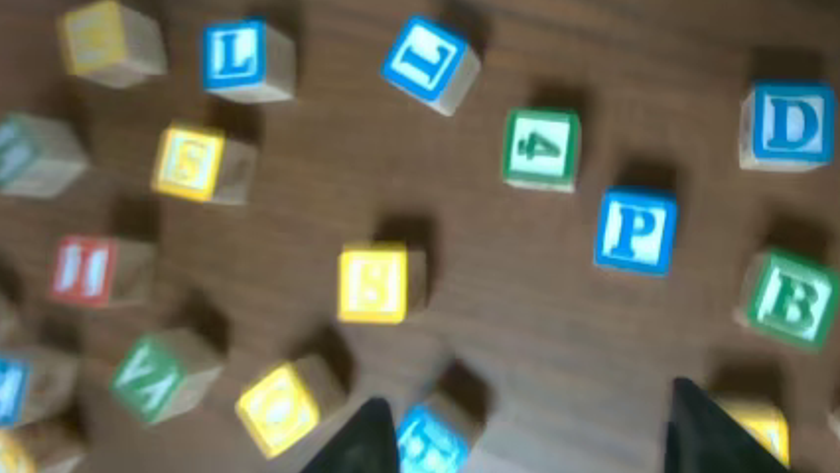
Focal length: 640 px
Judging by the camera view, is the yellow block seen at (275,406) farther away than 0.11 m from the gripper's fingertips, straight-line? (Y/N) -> Y.
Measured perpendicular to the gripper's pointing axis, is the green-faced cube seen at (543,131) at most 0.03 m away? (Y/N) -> Y.
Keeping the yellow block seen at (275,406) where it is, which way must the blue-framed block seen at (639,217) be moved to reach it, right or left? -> Left.
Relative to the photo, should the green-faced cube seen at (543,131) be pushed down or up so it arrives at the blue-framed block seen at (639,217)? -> Down.
